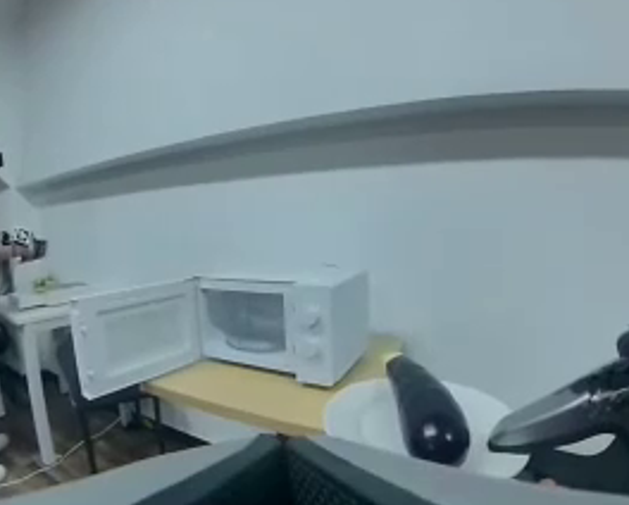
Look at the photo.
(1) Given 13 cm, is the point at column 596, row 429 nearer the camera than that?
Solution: no
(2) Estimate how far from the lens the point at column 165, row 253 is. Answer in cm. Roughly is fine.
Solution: 168
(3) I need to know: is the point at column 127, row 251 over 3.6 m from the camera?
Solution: no
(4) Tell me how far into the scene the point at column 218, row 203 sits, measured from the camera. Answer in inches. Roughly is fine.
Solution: 60
